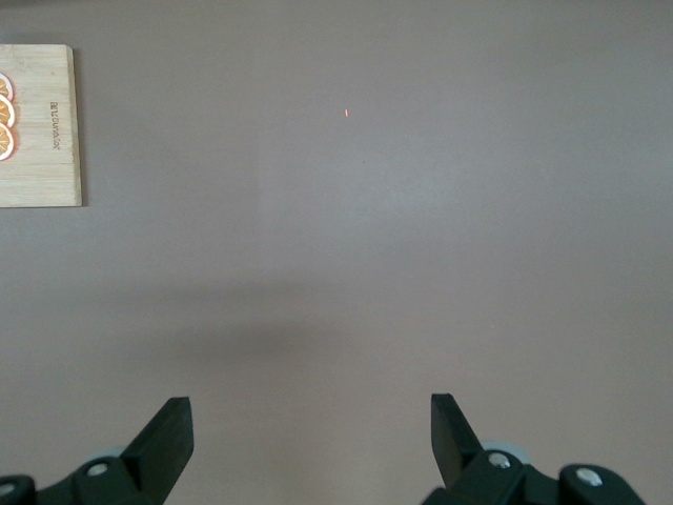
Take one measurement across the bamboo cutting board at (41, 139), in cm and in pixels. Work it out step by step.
Physical size ≈ 24.2 cm
Edges: (41, 45), (41, 206)
Size in the image = 206 - 45 = 161 px
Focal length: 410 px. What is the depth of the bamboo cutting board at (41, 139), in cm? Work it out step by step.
Depth = focal length · physical size / size in the image = 410 · 24.2 / 161 = 61.6 cm
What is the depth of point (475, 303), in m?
0.662
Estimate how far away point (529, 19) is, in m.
0.630
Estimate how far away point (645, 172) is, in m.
0.650
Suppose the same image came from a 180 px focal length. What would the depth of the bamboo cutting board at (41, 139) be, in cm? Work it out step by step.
Depth = focal length · physical size / size in the image = 180 · 24.2 / 161 = 27.1 cm
